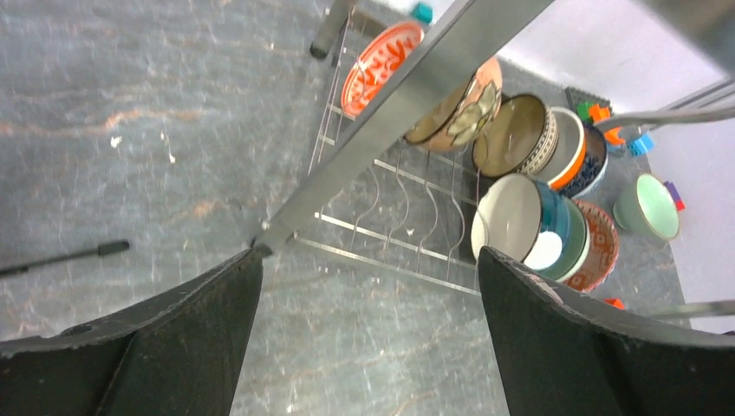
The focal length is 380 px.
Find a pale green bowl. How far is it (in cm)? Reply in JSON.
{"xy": [644, 208], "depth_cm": 65.4}
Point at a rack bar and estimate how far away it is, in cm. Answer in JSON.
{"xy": [452, 51], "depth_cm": 14.7}
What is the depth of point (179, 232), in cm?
33.9
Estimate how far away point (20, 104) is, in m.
0.31
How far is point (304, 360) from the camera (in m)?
0.35
